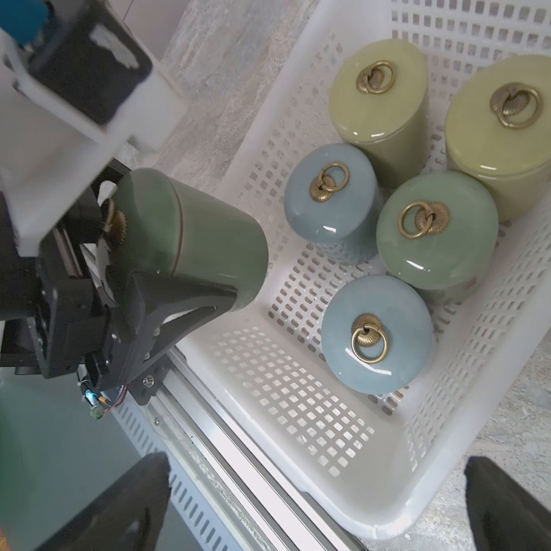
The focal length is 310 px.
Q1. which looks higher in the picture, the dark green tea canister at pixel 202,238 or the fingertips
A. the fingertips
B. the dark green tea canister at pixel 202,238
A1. B

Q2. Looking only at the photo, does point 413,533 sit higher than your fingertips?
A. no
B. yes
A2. A

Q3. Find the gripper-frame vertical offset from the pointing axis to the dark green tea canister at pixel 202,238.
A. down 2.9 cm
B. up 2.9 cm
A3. B

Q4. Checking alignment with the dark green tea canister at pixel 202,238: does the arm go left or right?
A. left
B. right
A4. A

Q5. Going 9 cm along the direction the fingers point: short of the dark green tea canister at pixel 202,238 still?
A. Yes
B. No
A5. A

